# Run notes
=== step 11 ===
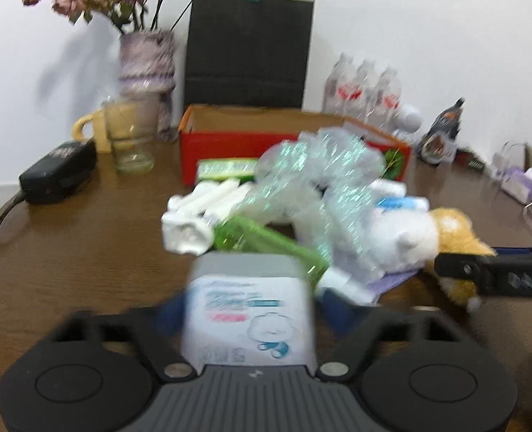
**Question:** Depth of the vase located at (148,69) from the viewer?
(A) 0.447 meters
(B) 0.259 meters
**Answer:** A

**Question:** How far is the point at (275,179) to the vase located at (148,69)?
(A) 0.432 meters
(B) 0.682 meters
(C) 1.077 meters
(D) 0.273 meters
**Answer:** A

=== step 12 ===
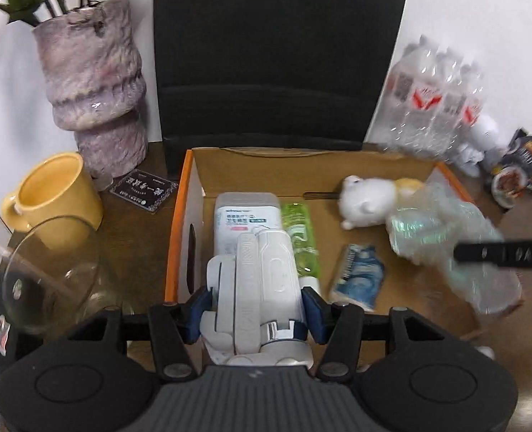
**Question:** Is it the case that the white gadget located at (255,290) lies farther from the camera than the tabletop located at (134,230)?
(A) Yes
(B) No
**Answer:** B

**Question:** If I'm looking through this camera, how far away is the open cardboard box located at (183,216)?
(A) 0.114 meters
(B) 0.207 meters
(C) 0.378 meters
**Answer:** B

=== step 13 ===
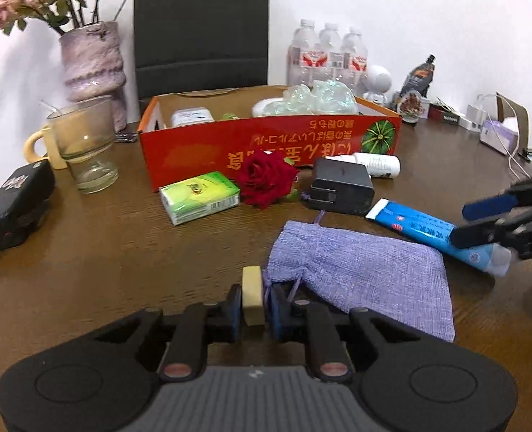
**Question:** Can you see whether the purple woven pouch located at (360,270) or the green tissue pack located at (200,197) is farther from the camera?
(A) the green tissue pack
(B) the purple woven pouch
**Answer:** A

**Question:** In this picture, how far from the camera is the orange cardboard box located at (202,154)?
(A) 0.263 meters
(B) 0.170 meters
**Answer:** A

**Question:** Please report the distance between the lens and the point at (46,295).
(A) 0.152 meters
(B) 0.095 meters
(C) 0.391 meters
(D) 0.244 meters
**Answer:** A

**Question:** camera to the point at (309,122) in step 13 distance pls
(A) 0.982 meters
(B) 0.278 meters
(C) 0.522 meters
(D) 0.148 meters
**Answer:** B

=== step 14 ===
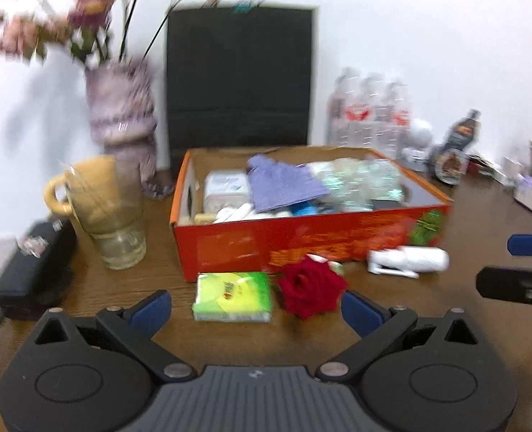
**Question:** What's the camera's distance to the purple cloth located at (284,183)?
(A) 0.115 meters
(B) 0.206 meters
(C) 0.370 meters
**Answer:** C

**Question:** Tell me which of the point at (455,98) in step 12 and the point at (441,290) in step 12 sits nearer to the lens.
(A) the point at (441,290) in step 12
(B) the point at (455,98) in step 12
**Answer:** A

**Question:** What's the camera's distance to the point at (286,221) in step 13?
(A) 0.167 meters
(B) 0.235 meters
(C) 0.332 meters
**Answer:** B

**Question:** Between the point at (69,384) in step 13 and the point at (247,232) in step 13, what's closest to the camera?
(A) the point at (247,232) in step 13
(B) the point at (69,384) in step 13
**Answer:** B

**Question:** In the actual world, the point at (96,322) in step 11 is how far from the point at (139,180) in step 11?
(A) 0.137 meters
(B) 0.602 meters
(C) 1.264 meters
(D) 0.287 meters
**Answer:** D

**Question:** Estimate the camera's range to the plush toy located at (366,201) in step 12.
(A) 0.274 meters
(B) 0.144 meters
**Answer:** A

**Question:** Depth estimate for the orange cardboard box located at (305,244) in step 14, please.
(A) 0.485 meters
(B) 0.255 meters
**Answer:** B

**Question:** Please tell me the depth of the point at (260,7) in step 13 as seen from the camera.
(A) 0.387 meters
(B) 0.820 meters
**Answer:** A

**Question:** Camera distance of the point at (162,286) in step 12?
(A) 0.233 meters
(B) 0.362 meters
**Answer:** A

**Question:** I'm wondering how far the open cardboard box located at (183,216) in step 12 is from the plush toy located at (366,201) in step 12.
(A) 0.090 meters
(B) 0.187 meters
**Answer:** B

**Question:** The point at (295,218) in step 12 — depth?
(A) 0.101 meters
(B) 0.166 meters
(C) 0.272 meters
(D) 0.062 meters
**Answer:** C

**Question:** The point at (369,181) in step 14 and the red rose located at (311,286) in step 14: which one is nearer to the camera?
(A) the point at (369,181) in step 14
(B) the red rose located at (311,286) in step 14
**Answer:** B

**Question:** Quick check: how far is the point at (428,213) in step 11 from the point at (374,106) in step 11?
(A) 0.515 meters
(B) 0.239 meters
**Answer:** A

